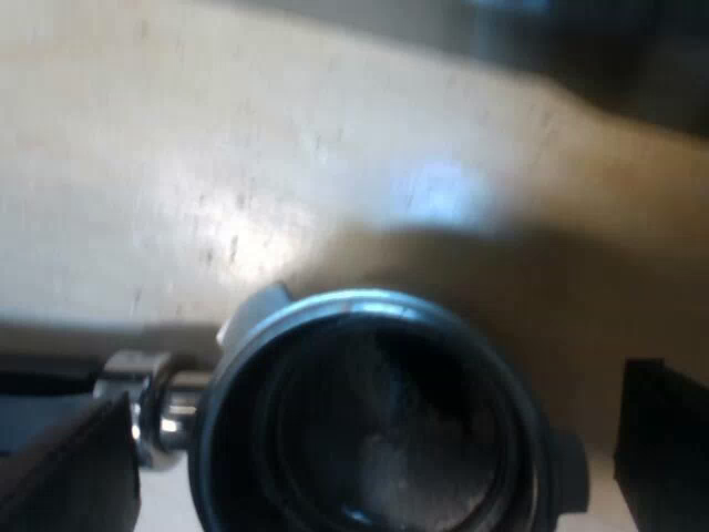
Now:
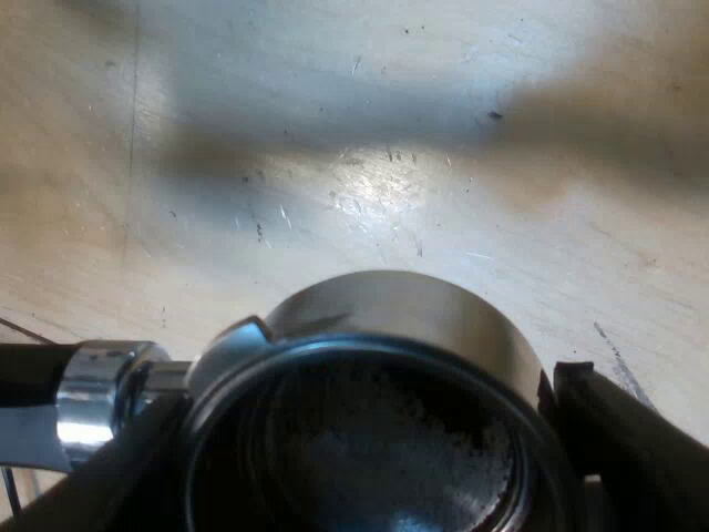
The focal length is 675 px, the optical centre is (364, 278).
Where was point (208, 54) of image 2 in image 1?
out of view
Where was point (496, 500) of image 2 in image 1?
moved
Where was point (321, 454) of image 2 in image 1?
moved
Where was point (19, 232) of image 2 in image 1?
out of view
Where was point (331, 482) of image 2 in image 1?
moved
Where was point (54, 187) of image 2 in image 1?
out of view
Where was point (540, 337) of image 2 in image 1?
out of view
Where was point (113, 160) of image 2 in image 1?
out of view
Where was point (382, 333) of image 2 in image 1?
moved
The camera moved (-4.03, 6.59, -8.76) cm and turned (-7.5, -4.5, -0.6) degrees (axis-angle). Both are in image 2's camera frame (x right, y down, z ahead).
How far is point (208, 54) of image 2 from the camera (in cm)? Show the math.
Match in image 1: out of view, so can't triangulate
Depth by eye ≈ 26.6 cm
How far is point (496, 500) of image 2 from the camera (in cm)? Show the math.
Match in image 1: it moved, so can't triangulate
Depth by eye ≈ 11.9 cm
